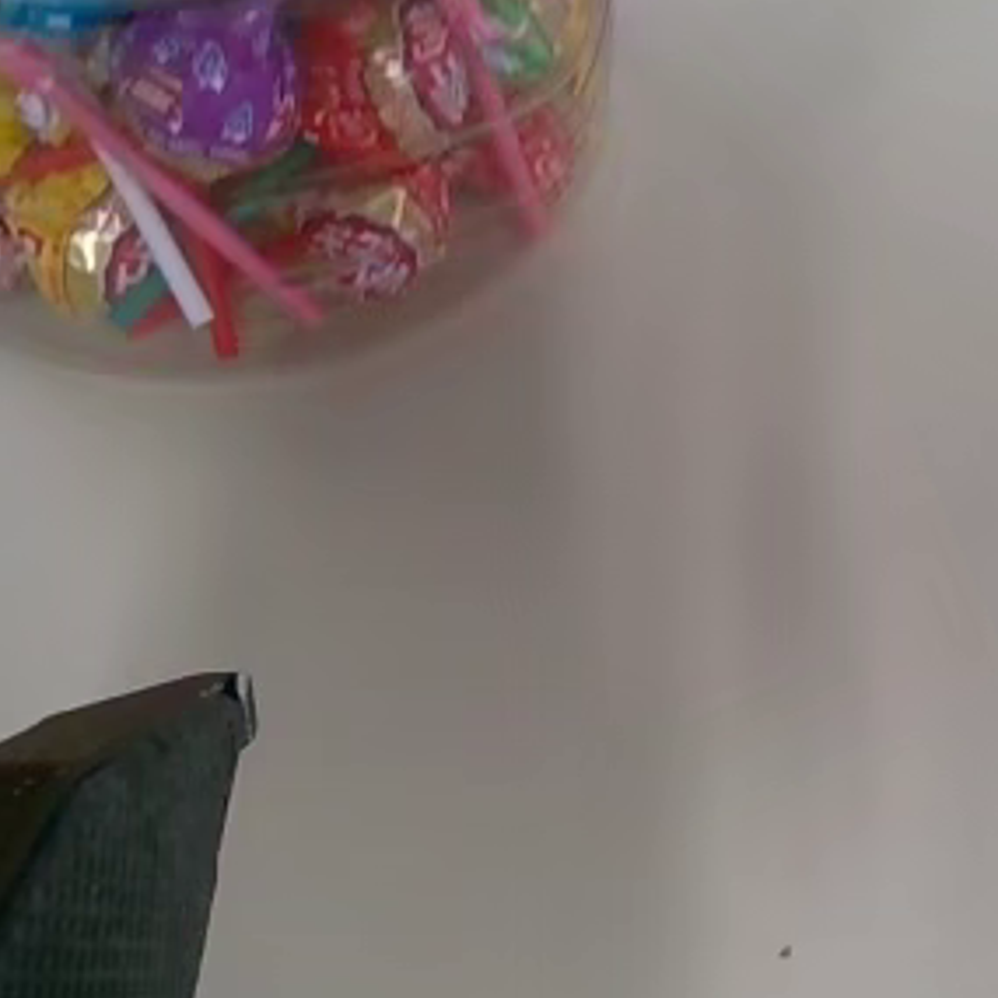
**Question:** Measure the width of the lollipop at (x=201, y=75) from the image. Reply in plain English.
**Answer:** The lollipop at (x=201, y=75) measures 0.9 in across.

